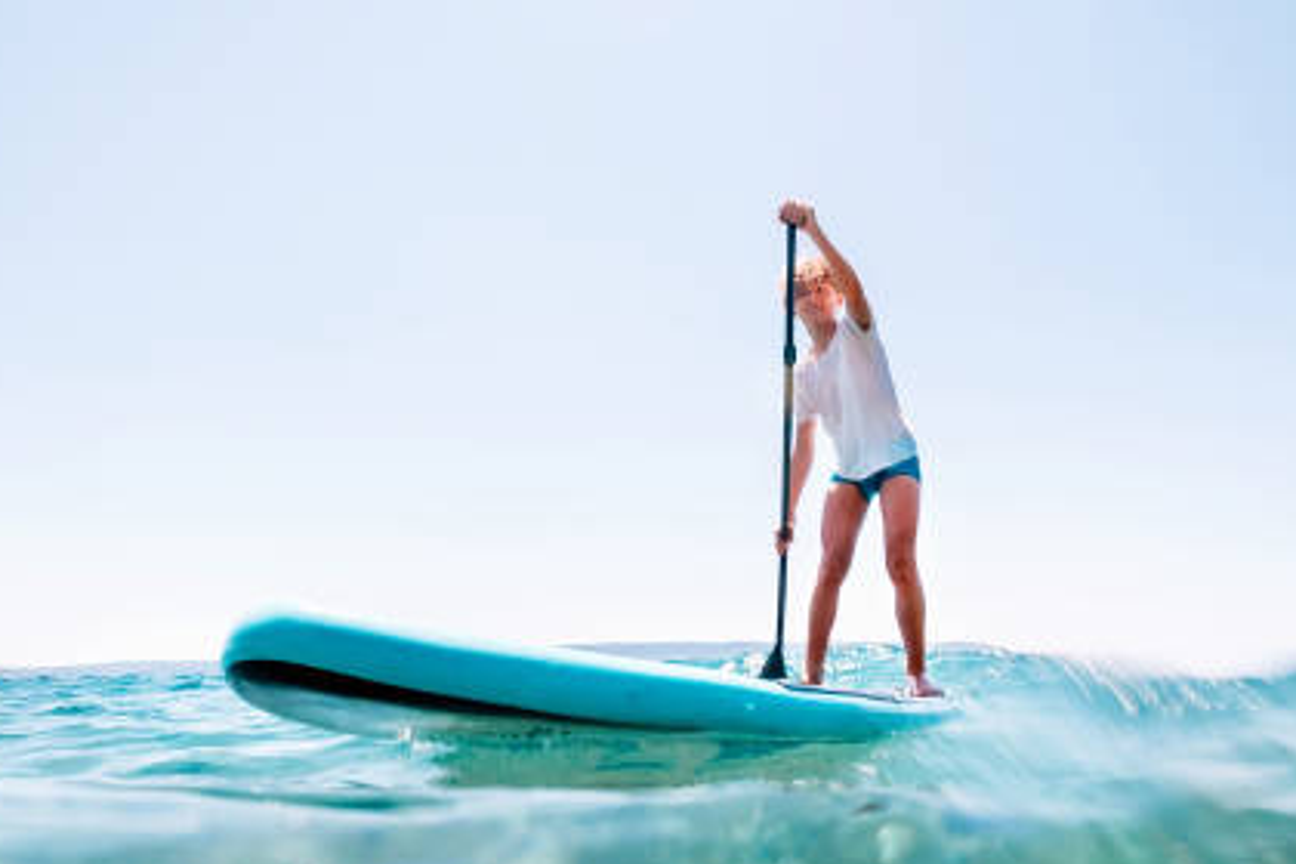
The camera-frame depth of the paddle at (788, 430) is 410.2cm.
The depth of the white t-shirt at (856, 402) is 386.7cm.
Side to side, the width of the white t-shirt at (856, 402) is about 36.3cm.
